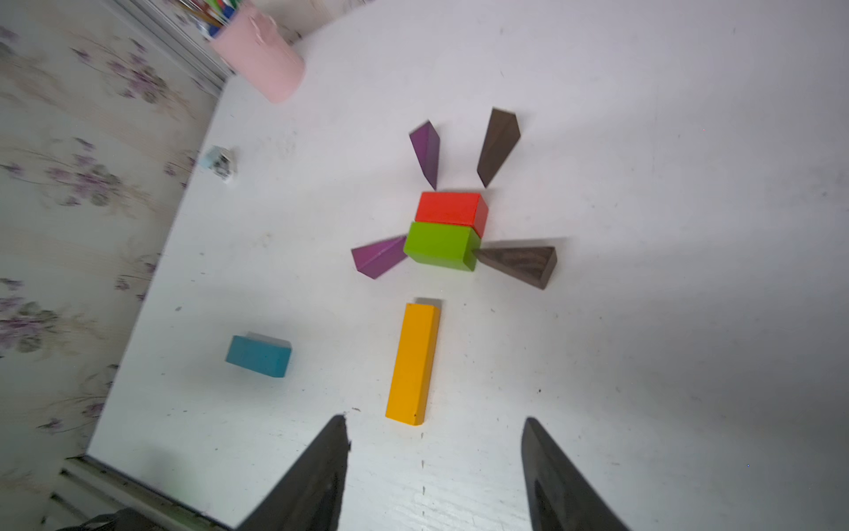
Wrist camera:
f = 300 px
The true width of the yellow bar near <414, 363> is 3.2cm.
Between the purple wedges near <427, 149> and the green block near <441, 246>, the more distant from the lens is the purple wedges.
Judging by eye, the brown wedges near <498, 143> are 27.7cm from the camera.
